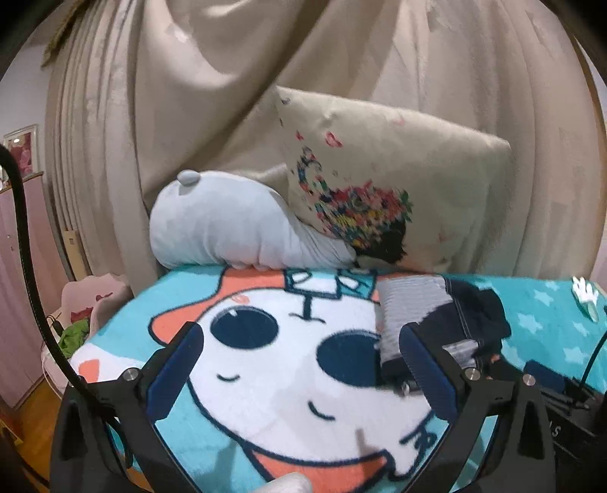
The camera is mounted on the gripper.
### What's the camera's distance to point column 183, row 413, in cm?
17.9 cm

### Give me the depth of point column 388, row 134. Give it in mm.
270 mm

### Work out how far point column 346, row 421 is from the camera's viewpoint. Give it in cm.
17.6 cm

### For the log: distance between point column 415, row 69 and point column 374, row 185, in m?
0.287 m

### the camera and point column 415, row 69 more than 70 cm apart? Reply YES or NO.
NO

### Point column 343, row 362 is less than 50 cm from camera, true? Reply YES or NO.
YES

